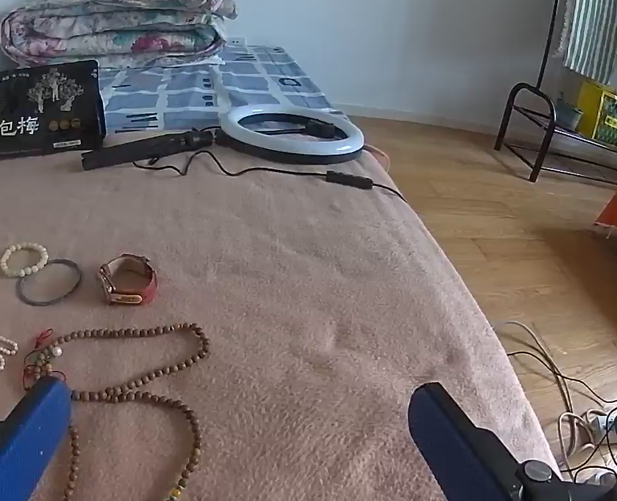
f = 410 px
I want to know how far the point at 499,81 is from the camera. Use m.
The camera is 1.896 m from the point at 499,81.
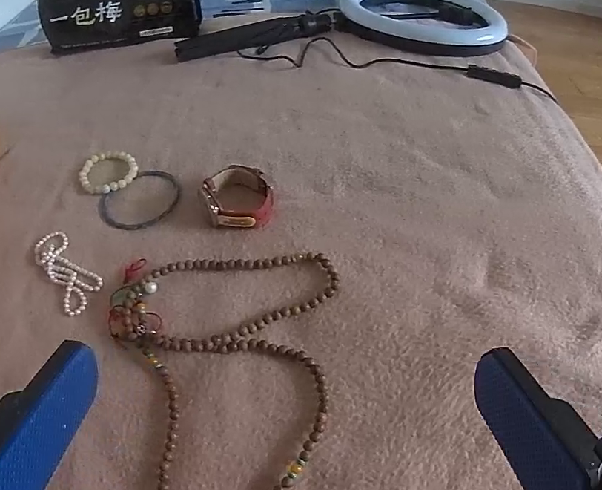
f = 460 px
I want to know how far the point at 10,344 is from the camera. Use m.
The camera is 0.283 m from the point at 10,344.
